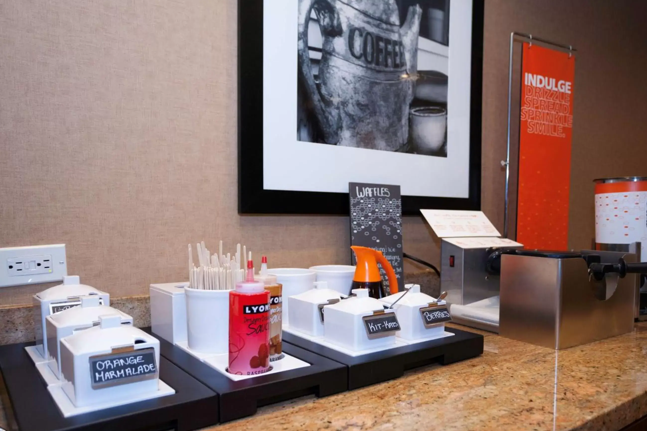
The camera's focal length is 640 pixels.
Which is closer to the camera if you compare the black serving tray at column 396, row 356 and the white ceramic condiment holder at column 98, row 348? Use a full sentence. Of the black serving tray at column 396, row 356 and the white ceramic condiment holder at column 98, row 348, nearest the camera position is the white ceramic condiment holder.
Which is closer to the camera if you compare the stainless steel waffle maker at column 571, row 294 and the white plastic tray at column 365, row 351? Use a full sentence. Of the stainless steel waffle maker at column 571, row 294 and the white plastic tray at column 365, row 351, nearest the camera position is the white plastic tray.
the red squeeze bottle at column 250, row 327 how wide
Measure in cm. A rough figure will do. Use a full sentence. A gripper closing on the red squeeze bottle at column 250, row 327 needs an opening of about 7 centimetres.
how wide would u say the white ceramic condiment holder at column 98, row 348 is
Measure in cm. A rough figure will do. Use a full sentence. A grasp on the white ceramic condiment holder at column 98, row 348 requires a jaw opening of about 12 centimetres.
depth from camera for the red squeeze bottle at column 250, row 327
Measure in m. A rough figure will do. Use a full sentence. The red squeeze bottle at column 250, row 327 sits 1.05 metres from the camera.
